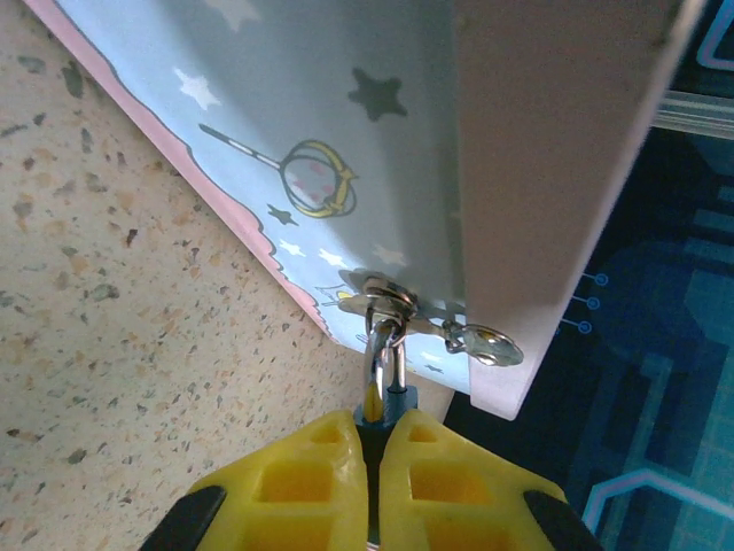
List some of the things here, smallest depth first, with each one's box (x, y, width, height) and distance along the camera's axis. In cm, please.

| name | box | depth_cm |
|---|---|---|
| silver metal hasp latch | [338, 277, 185, 145] | 10.0 |
| dark blue mat | [446, 130, 288, 421] | 58.6 |

